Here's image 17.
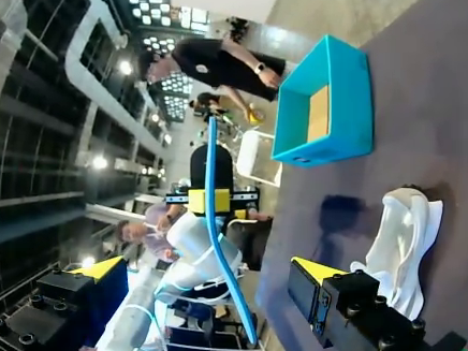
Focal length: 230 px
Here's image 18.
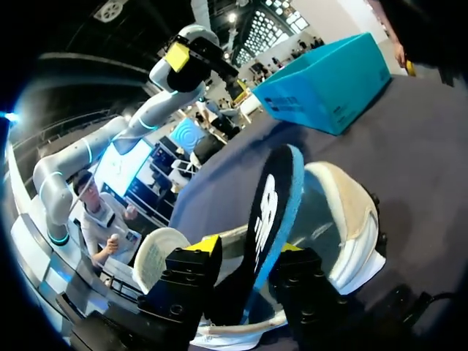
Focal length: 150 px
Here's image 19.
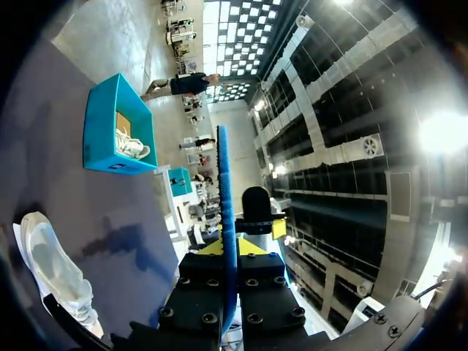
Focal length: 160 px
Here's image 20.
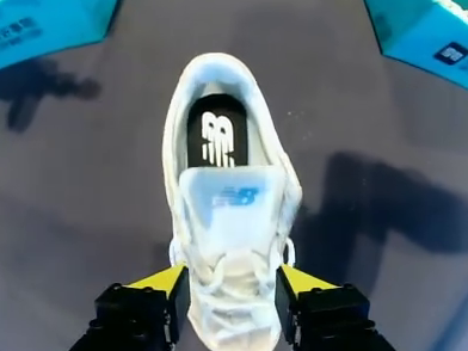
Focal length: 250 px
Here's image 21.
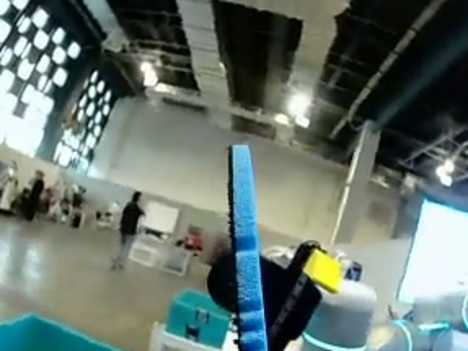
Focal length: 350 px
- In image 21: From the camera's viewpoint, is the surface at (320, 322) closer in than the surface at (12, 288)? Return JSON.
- {"answer": true}
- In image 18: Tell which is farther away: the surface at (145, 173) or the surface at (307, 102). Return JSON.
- {"answer": "surface at (145, 173)"}
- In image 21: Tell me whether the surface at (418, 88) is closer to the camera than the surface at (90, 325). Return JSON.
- {"answer": false}
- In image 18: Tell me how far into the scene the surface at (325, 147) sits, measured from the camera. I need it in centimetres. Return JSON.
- {"answer_cm": 26}
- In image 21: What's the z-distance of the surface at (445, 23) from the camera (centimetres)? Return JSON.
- {"answer_cm": 451}
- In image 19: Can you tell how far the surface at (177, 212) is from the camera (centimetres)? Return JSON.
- {"answer_cm": 148}
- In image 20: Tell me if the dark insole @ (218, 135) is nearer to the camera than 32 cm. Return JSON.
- {"answer": true}
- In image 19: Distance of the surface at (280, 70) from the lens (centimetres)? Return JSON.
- {"answer_cm": 632}
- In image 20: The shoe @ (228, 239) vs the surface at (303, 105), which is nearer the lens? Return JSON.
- {"answer": "shoe @ (228, 239)"}
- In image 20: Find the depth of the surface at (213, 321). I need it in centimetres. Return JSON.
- {"answer_cm": 18}
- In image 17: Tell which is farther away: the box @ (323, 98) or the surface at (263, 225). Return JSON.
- {"answer": "surface at (263, 225)"}
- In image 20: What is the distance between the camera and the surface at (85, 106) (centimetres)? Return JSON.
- {"answer_cm": 27}
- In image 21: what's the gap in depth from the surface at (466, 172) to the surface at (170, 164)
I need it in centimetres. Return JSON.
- {"answer_cm": 195}
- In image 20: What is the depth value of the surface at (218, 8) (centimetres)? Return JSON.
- {"answer_cm": 29}
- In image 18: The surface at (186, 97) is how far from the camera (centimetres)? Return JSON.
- {"answer_cm": 38}
